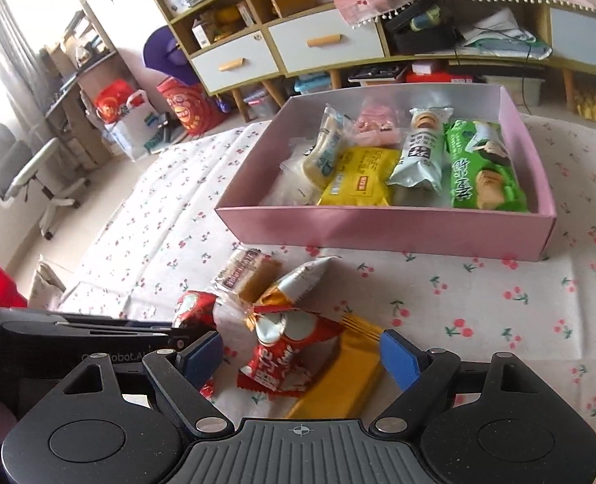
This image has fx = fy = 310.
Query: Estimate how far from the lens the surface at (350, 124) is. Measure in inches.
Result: Maybe 12.2 inches.
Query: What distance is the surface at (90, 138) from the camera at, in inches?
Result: About 76.2 inches.
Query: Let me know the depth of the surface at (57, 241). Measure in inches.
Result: That's 60.8 inches.
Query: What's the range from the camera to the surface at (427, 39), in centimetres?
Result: The depth is 71.5 centimetres.
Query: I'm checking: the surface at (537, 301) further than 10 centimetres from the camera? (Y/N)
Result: Y
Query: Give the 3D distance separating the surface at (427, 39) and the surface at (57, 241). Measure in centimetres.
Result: My estimate is 219.4 centimetres.
